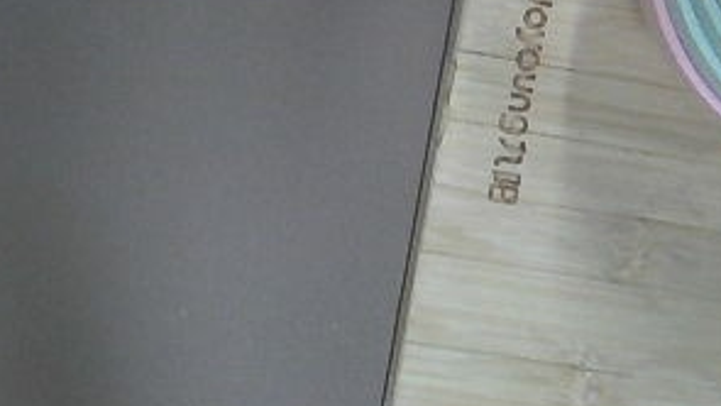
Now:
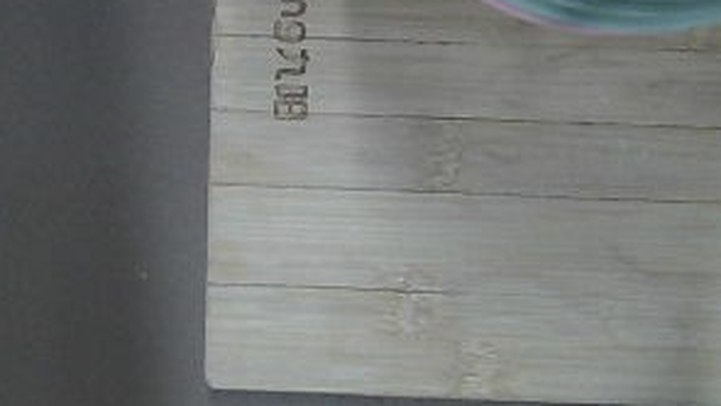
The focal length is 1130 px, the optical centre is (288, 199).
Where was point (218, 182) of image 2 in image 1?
[429, 250]
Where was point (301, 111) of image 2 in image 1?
[513, 196]
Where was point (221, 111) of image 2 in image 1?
[441, 187]
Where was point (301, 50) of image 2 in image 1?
[521, 142]
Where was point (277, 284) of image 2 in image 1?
[468, 348]
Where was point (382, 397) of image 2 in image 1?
out of view
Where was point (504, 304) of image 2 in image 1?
[666, 390]
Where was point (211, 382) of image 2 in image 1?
out of view
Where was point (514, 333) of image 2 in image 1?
out of view
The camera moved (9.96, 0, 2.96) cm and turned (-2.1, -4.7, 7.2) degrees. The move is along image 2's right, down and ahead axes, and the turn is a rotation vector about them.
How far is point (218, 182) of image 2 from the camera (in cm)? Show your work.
Match in image 1: (429, 250)
Lens distortion: small
Without the rotation = (429, 250) rotated by (2.1, 4.7, -7.2) degrees = (527, 185)
Parallax in x = 527 - 218 = 309 px
Pixels from centre = 527 - 288 = 239 px
Depth = (focal length * move right - pixels from centre * move ahead) / parallax = (1130 * 9.96 - 239 * 2.96) / 309 = (11254.8 - 707.44) / 309 = 10547.36 / 309 = 34.1 cm
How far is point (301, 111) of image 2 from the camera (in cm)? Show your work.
Match in image 1: (513, 196)
Lens distortion: small
Without the rotation = (513, 196) rotated by (2.1, 4.7, -7.2) degrees = (606, 119)
Parallax in x = 606 - 301 = 305 px
Pixels from centre = 606 - 288 = 318 px
Depth = (focal length * move right - pixels from centre * move ahead) / parallax = (1130 * 9.96 - 318 * 2.96) / 305 = (11254.8 - 941.28) / 305 = 10313.52 / 305 = 33.8 cm
